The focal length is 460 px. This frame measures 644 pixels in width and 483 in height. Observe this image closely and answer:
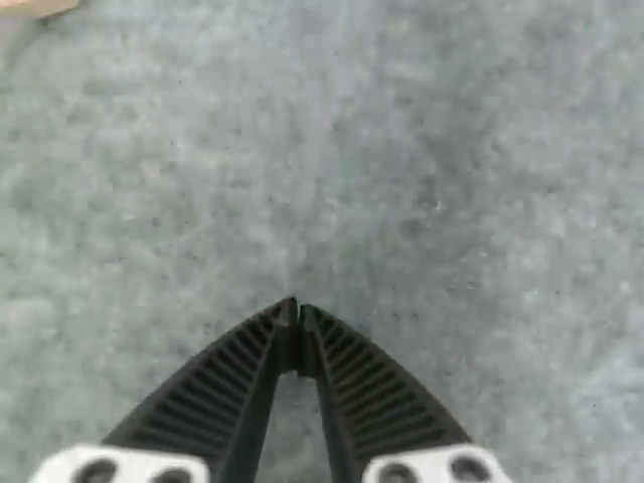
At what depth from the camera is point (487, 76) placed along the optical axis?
0.143m

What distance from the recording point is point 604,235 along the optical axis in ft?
0.457

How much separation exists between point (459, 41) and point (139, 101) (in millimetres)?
100

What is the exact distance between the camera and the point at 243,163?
136mm

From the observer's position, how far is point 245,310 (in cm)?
13.1

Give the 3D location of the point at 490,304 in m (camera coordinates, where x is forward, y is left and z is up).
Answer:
(0.136, -0.051, -0.020)

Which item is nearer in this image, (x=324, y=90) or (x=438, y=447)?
(x=438, y=447)

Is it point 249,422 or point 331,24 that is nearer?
point 249,422

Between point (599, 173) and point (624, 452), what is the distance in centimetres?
8.3

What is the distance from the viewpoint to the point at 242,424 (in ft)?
0.277

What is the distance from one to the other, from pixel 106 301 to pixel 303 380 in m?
0.060

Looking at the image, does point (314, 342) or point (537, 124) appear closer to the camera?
point (314, 342)

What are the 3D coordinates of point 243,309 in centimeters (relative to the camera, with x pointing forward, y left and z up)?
(13.1, 2.1, -2.1)

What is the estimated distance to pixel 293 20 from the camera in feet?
0.466

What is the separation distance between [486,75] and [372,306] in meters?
0.080

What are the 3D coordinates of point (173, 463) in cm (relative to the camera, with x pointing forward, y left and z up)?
(7.1, 2.2, -3.5)

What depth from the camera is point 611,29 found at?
14.7cm

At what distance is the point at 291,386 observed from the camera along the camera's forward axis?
4.99 inches

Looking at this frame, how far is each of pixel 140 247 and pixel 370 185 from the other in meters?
0.070

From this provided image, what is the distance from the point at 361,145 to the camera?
139mm

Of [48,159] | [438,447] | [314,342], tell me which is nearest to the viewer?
[438,447]

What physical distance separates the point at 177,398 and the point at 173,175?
0.068m

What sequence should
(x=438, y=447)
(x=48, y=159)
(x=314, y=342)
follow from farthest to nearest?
(x=48, y=159)
(x=314, y=342)
(x=438, y=447)
